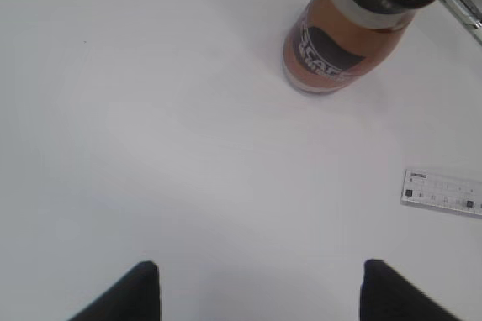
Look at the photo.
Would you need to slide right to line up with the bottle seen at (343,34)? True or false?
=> True
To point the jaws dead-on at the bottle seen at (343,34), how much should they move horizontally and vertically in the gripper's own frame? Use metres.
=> 0.044 metres to the right, 0.067 metres up
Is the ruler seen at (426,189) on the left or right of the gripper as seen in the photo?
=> Right
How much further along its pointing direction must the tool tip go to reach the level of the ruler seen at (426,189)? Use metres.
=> Approximately 0.206 metres
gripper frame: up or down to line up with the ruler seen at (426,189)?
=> Down
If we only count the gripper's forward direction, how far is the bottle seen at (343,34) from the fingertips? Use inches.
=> Approximately 5.2 inches
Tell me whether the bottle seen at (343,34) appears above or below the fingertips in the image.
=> Above
